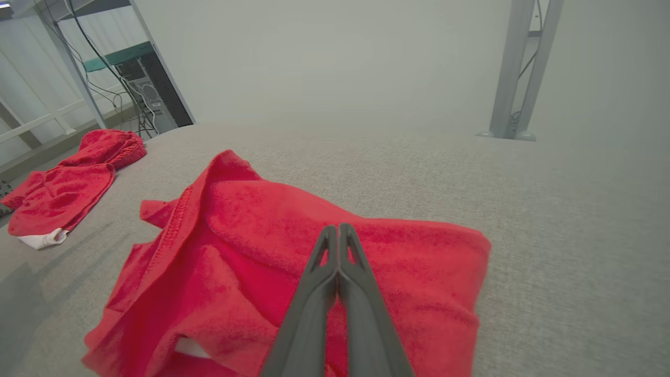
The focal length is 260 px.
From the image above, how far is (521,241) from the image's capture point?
0.168 metres

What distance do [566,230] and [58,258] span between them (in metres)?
0.452

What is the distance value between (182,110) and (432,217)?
72.44 inches

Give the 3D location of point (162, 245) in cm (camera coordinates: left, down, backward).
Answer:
(9.6, 2.1, -14.3)

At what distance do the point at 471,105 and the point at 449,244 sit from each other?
52.2 cm

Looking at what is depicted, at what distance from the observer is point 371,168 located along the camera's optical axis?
269 mm

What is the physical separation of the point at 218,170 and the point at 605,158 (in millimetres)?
341

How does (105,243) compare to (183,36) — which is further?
(183,36)

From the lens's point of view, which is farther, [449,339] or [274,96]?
[274,96]

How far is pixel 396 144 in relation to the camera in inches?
12.30

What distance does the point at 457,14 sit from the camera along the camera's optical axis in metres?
0.451

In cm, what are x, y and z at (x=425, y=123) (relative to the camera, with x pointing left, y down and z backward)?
(-21.3, -19.8, -60.1)

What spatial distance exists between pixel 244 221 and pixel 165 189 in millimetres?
225

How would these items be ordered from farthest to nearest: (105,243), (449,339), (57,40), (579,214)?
(57,40)
(105,243)
(579,214)
(449,339)

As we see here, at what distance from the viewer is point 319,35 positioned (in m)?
0.582

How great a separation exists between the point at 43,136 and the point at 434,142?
2.512 m

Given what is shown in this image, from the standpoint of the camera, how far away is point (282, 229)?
0.470 ft

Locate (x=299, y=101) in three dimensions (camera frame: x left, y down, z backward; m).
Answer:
(0.097, -0.296, -0.719)

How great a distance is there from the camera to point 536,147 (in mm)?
263

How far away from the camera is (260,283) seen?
0.426 feet

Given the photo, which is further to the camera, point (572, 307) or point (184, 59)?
point (184, 59)

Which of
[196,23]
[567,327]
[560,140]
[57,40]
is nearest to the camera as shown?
[567,327]

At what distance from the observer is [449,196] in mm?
214
